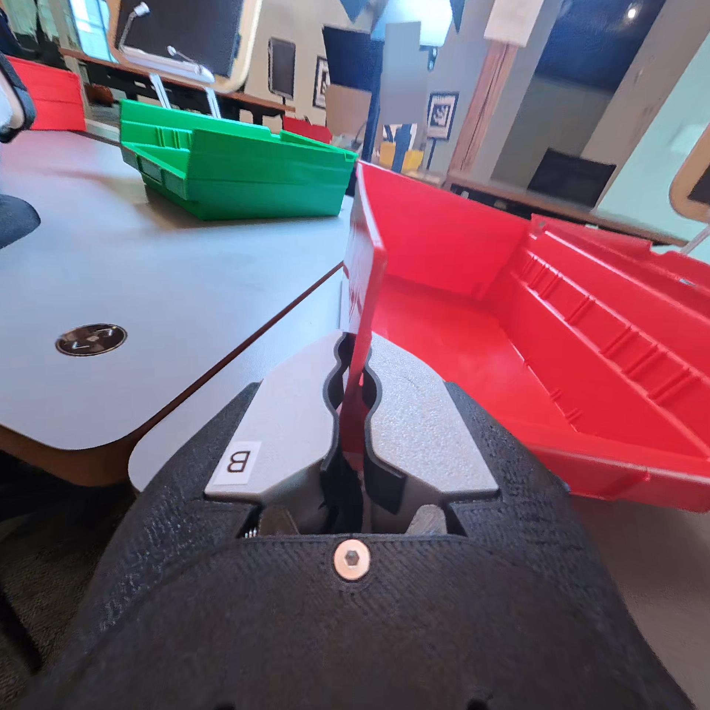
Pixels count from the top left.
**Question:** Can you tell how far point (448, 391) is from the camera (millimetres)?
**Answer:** Somewhere near 97 millimetres.

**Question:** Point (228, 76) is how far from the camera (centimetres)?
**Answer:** Looks like 58.1 centimetres.

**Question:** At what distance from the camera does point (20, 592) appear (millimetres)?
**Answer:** Close to 608 millimetres.

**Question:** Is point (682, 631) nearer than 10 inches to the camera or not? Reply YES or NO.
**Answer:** YES

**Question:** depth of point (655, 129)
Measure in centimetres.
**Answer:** Estimated at 330.3 centimetres.

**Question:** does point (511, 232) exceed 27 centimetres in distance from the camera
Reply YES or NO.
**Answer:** YES

